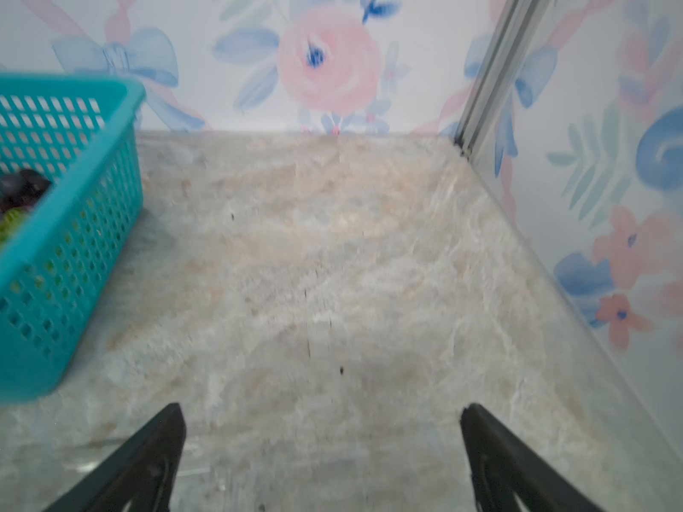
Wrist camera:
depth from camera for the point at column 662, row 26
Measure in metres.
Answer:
In this image, the depth of the point at column 662, row 26 is roughly 0.241 m.
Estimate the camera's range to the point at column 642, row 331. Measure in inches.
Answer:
In camera coordinates, the point at column 642, row 331 has a depth of 10.1 in.
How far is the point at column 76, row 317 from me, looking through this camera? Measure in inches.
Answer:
The point at column 76, row 317 sits 7.6 in from the camera.
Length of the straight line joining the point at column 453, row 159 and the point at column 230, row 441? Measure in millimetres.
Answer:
Between the point at column 453, row 159 and the point at column 230, row 441, the distance is 434 mm.
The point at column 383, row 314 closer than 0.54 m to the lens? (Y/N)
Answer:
Y
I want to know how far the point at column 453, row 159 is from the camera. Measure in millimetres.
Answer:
Along the camera's viewing axis, the point at column 453, row 159 is 444 mm out.
